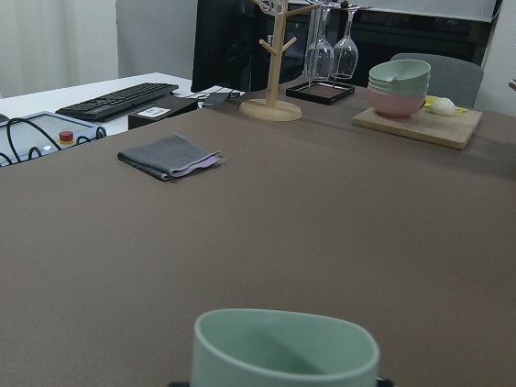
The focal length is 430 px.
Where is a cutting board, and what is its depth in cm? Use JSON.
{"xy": [426, 126], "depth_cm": 95.1}
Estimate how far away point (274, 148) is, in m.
0.788
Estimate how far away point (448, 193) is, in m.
0.659
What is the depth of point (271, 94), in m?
1.017
